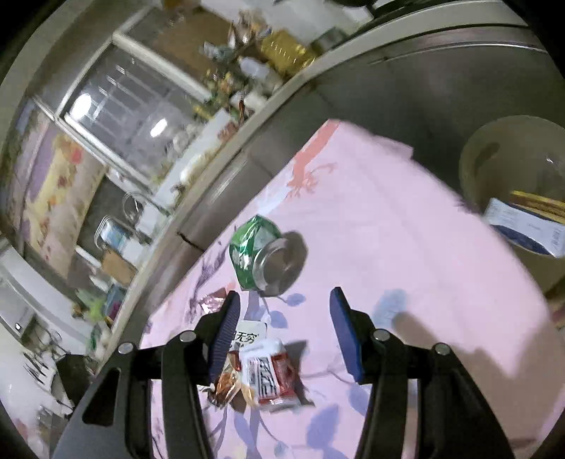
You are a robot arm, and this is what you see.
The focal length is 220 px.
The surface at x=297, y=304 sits 23.0 cm from the camera.
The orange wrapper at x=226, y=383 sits 21.2 cm from the camera.
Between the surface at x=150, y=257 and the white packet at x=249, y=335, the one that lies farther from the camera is the surface at x=150, y=257.
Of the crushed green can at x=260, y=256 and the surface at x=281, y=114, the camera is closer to the crushed green can at x=260, y=256.
